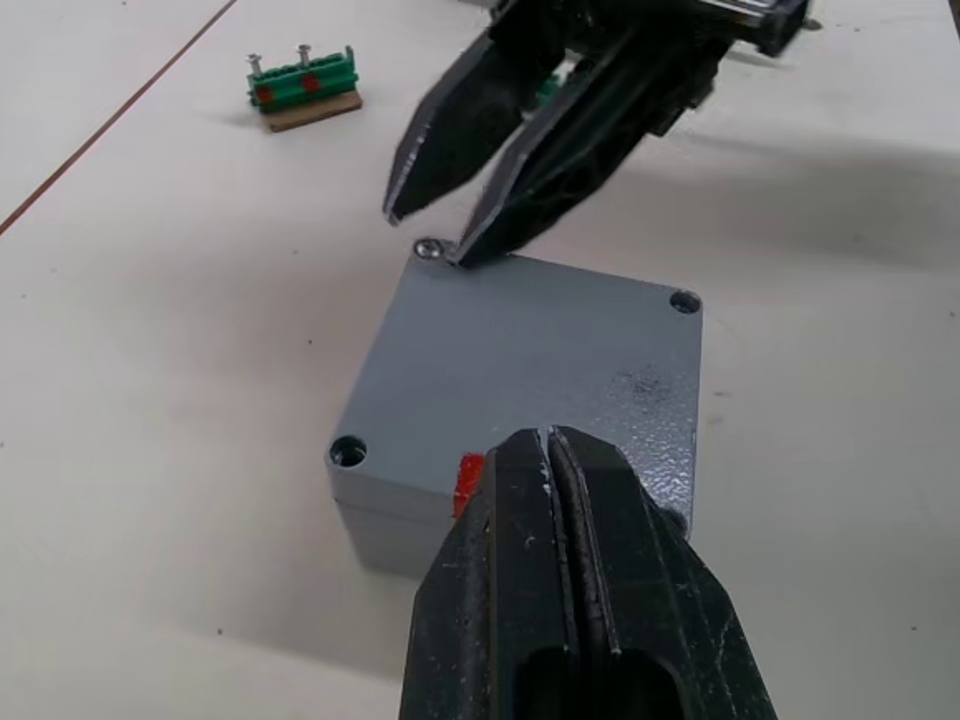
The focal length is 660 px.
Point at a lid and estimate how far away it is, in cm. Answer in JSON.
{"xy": [524, 357], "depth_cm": 14.6}
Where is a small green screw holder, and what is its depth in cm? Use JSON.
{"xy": [302, 88], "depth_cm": 27.6}
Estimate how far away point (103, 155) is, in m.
0.262
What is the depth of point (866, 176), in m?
0.292
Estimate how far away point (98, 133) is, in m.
0.270
